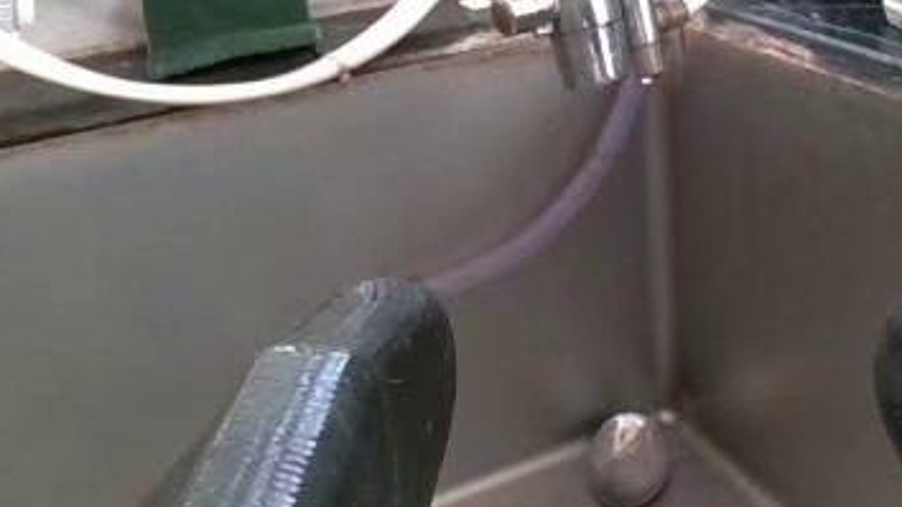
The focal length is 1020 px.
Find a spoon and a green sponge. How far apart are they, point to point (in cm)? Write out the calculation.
Spoon: pixel (628, 459), depth ≈ 48.7 cm
Green sponge: pixel (220, 8), depth ≈ 40.1 cm
Offset in the image plane ≈ 25.4 cm
Depth offset = 48.7 - 40.1 = 8.6 cm
Straight-line distance = √(offset in the image plane² + depth offset²) = √(25.4² + 8.6²) = 26.8 cm
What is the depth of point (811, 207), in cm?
38.7
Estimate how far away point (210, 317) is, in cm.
39.9
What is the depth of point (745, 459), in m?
0.483
